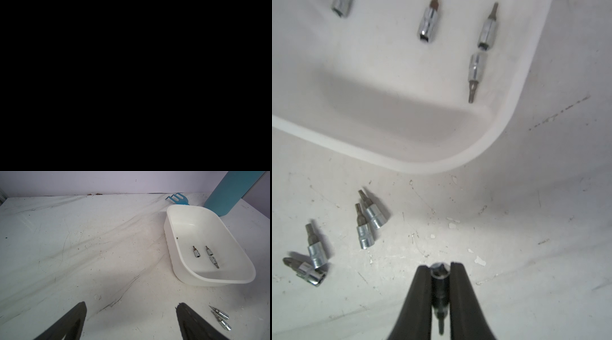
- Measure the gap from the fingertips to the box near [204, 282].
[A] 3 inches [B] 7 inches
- [B]
